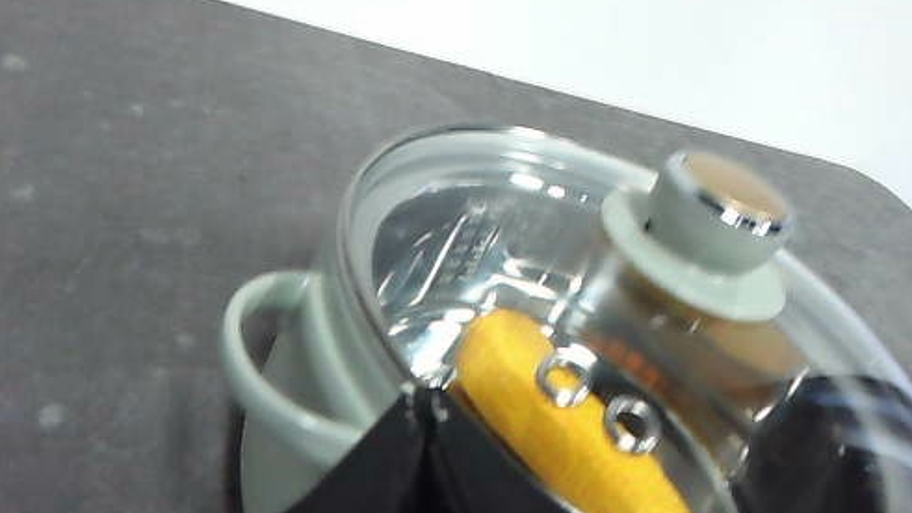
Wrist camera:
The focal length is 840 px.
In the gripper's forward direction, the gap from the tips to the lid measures 23.6 cm.
